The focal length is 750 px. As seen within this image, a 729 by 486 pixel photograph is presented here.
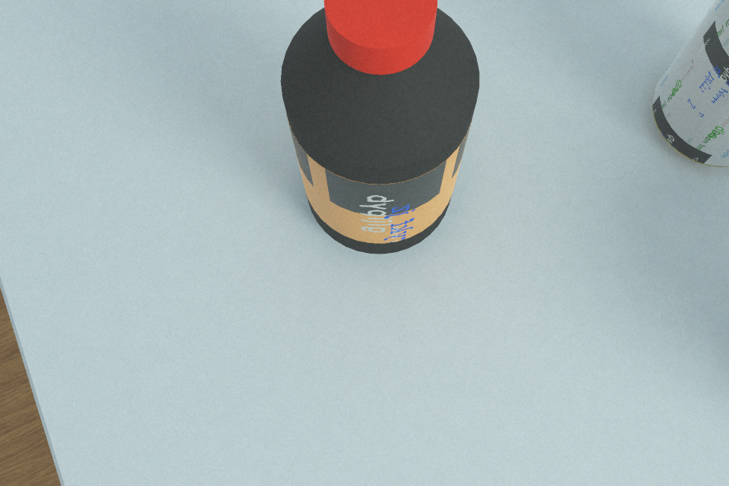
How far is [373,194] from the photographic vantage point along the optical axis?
24.6 cm

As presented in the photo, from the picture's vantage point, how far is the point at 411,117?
21.7 cm

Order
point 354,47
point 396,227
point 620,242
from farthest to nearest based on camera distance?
point 620,242, point 396,227, point 354,47

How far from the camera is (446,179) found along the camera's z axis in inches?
10.27

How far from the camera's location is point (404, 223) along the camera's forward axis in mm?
279

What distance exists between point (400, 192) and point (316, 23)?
6.0 centimetres

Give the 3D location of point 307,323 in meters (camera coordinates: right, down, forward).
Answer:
(-0.023, 0.033, 0.303)

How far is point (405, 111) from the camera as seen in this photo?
0.706 ft

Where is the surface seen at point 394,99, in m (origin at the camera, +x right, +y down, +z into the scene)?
(0.009, -0.041, 0.212)

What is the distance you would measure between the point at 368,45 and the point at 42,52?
215 mm

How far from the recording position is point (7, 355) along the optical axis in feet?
3.67

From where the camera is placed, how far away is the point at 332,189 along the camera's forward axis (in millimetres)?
254

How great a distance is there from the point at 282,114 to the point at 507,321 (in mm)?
133

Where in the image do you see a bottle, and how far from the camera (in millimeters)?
(380, 118), 216 millimeters

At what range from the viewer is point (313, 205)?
29.7cm

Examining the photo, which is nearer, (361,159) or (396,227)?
(361,159)

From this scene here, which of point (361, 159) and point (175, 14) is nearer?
point (361, 159)
